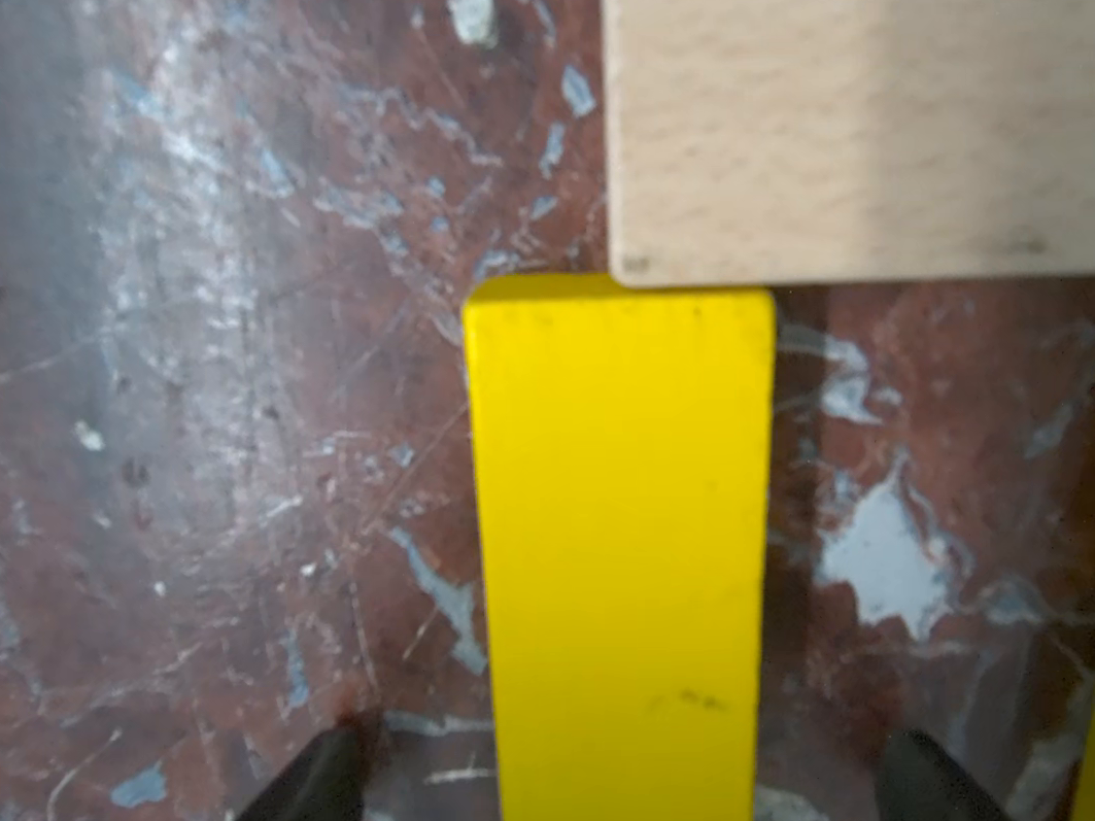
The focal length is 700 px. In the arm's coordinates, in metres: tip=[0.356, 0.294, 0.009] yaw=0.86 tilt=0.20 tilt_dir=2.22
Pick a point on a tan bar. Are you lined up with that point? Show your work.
Tan bar: at (1094, 82)
Going straight down, the gripper lands at: (623, 755)
Offset right in the picture ~ 0.039 m
Offset up in the picture ~ 0.080 m
Picture right, in the arm's axes = (cos(yaw), sin(yaw)) = (cos(0.86), sin(0.86)) = (0.652, 0.758)
Picture up, in the arm's axes = (-sin(yaw), cos(yaw)) = (-0.758, 0.652)
Move = offset right * picture right + offset up * picture up = 0.039 * (0.652, 0.758) + 0.080 * (-0.758, 0.652) = (-0.035, 0.082) m
Target = tip + move = (0.356, 0.294) + (-0.035, 0.082) = (0.321, 0.376) m
Length of the move = sqrt((-0.035)**2 + 0.082**2) = 0.089 m
Lined up (within 0.02 m)? 0.089 >= 0.02, so no
